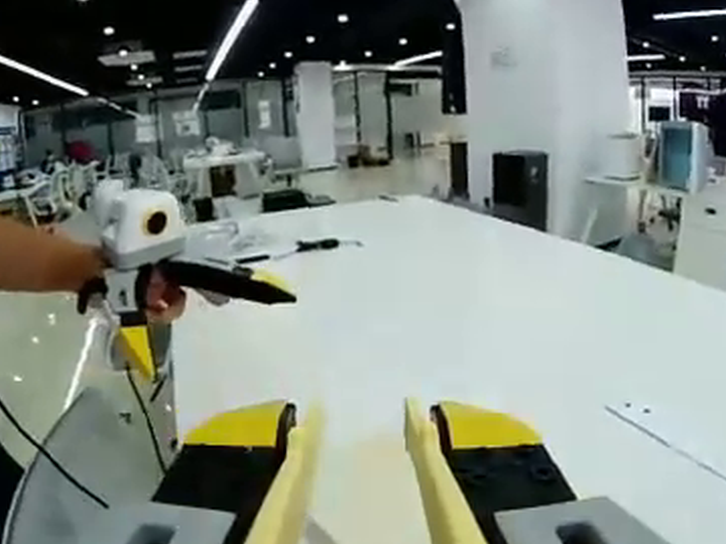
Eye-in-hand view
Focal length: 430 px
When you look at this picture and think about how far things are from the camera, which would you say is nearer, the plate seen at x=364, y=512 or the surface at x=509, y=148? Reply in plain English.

Comparing how far the plate seen at x=364, y=512 and the surface at x=509, y=148 are from the camera, the nearer is the plate seen at x=364, y=512.

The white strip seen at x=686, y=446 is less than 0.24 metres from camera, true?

No

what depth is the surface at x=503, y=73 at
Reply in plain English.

The depth at the surface at x=503, y=73 is 2.98 metres.

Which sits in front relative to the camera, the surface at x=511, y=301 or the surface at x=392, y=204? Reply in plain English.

The surface at x=511, y=301 and the surface at x=392, y=204 differ in depth, and the closer of them is the surface at x=511, y=301.

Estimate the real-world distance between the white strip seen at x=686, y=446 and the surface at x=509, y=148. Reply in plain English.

Measured point to point, the white strip seen at x=686, y=446 and the surface at x=509, y=148 are 3.05 metres apart.

